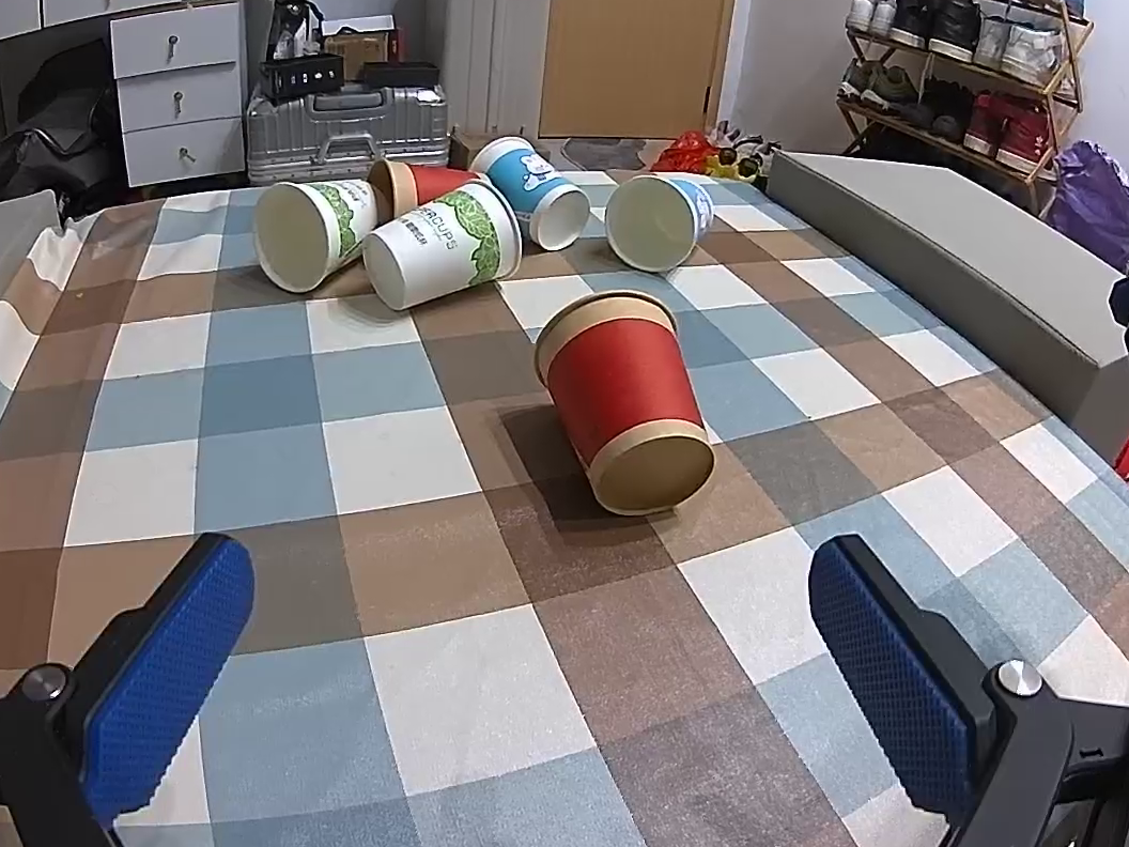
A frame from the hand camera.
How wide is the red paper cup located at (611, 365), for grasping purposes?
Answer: 5.7 centimetres
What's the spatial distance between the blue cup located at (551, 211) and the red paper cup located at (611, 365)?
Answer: 23.2 centimetres
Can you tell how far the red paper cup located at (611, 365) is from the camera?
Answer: 27.5 centimetres
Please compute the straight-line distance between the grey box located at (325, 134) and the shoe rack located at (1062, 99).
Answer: 168.4 centimetres
